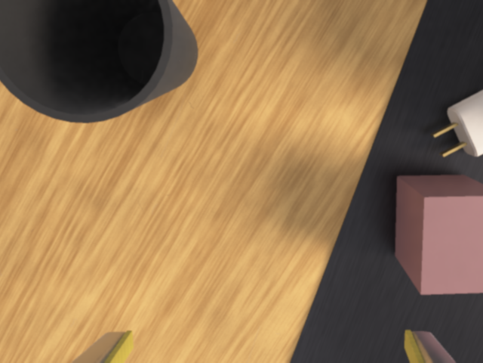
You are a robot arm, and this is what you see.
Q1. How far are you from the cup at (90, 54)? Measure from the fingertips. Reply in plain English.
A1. The gap is 17.3 cm.

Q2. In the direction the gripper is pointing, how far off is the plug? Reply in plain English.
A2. Roughly 13.8 cm ahead of the tips.

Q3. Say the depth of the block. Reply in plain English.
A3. Looks like 24.3 cm.

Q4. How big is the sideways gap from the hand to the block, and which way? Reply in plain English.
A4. 8.3 cm to the right.

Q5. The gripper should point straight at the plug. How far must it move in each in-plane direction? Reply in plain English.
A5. Approximately 10.8 cm to the right and 5.1 cm up.

